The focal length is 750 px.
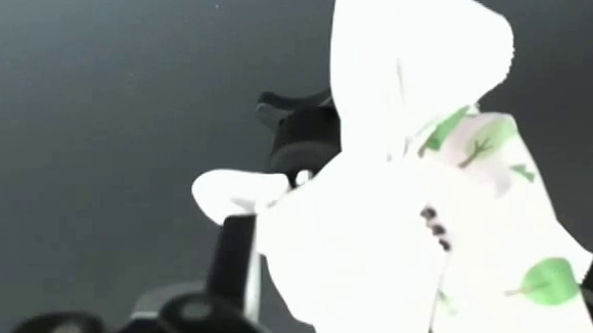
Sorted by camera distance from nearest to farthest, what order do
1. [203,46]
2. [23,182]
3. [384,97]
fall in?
[384,97] → [203,46] → [23,182]

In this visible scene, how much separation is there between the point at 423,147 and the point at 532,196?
3.3 centimetres

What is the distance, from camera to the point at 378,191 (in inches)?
7.68

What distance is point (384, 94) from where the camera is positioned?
0.185 m

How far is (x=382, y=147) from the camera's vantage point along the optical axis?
7.51 inches

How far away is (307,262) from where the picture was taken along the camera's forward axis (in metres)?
0.205

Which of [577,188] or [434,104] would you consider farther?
[577,188]

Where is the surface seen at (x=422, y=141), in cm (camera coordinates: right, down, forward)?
(3.3, -0.7, 19.4)

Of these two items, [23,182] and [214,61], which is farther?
[23,182]

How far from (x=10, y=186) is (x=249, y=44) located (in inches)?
7.87

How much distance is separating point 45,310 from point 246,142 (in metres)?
0.214

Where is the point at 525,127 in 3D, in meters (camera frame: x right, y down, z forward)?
(0.140, -0.024, 0.458)

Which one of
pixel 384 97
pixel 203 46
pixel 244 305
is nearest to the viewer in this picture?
pixel 244 305

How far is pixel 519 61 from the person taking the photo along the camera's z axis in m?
0.440

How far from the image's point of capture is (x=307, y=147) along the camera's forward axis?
0.217 m

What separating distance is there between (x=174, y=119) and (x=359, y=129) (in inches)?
11.98

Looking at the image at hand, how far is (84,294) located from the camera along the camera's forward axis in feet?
1.815

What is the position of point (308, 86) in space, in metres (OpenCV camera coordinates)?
(0.007, -0.049, 0.461)

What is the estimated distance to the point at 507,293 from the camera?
0.641ft

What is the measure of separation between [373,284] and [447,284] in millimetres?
19

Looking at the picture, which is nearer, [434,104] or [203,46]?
[434,104]

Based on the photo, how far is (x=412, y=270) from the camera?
7.70 inches

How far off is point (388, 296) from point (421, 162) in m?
0.037
